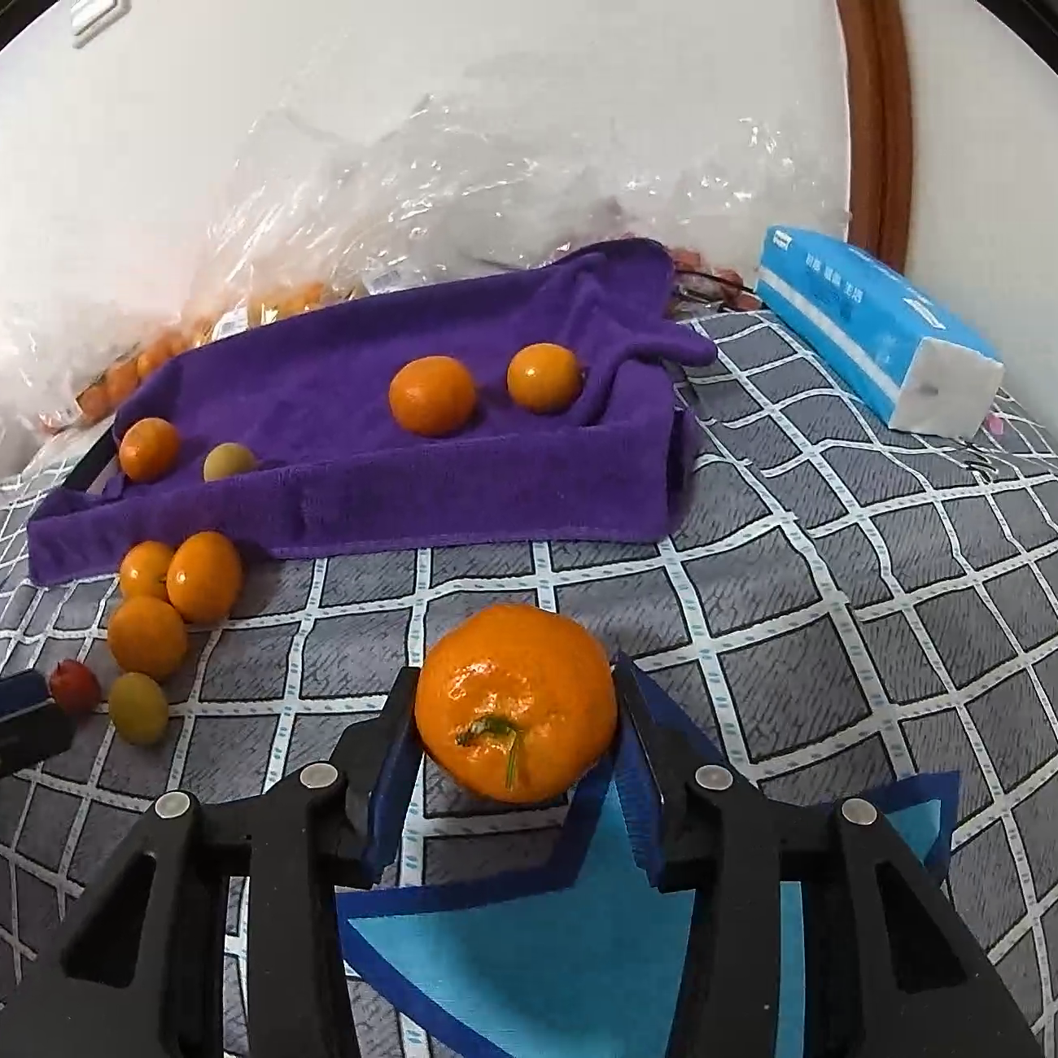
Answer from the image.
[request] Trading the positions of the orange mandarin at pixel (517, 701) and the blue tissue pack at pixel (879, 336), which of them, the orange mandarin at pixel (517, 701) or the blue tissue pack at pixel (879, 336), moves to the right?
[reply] the orange mandarin
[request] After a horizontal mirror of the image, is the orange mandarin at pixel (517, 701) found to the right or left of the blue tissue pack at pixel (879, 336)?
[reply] right
